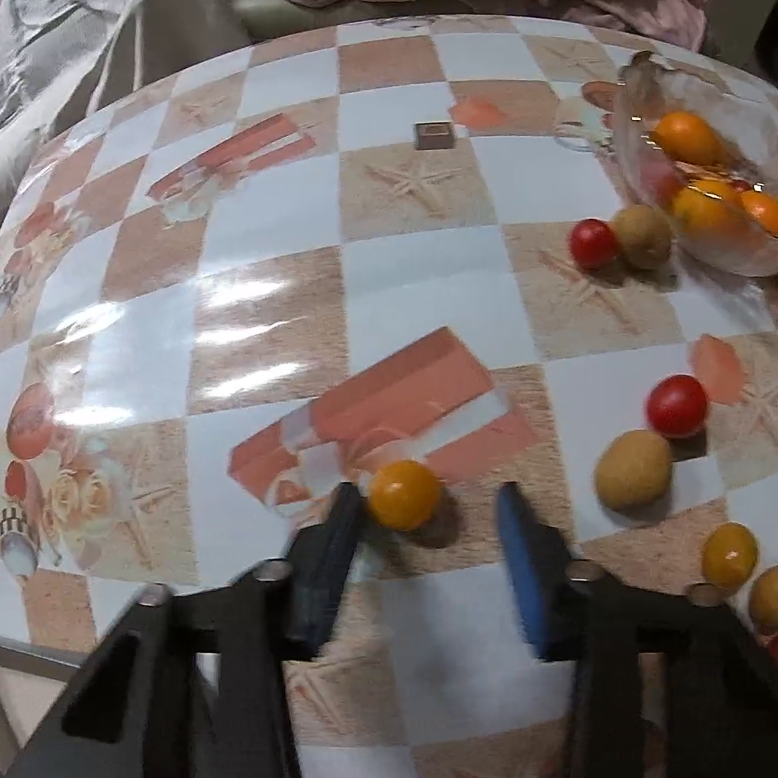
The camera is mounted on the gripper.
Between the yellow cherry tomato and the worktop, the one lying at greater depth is the worktop.
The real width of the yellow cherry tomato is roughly 21 millimetres.
